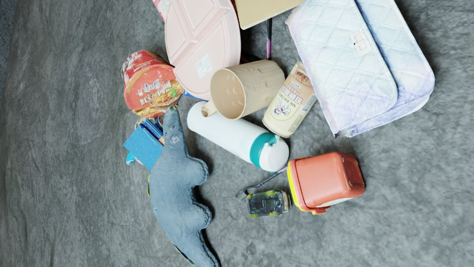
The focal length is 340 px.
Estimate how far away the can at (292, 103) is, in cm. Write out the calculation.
Opposite edges: (304, 67), (266, 127)
Physical size parallel to the image plane ≈ 11.3 cm
Apparent size = √((304 - 266)² + (127 - 67)²) = 71 px
Depth = focal length · physical size / apparent size = 340 · 11.3 / 71 = 54.1 cm
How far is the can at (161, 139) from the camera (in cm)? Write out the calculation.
Opposite edges: (143, 116), (142, 164)
Physical size parallel to the image plane ≈ 11.4 cm
Apparent size = √((143 - 142)² + (164 - 116)²) = 48 px
Depth = focal length · physical size / apparent size = 340 · 11.4 / 48 = 80.8 cm
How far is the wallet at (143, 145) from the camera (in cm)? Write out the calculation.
Opposite edges: (151, 121), (127, 164)
Physical size parallel to the image plane ≈ 11.2 cm
Apparent size = √((151 - 127)² + (164 - 121)²) = 49 px
Depth = focal length · physical size / apparent size = 340 · 11.2 / 49 = 77.7 cm
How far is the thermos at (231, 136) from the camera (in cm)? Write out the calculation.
Opposite edges: (188, 112), (288, 160)
Physical size parallel to the image plane ≈ 20.4 cm
Apparent size = √((288 - 188)² + (160 - 112)²) = 111 px
Depth = focal length · physical size / apparent size = 340 · 20.4 / 111 = 62.5 cm
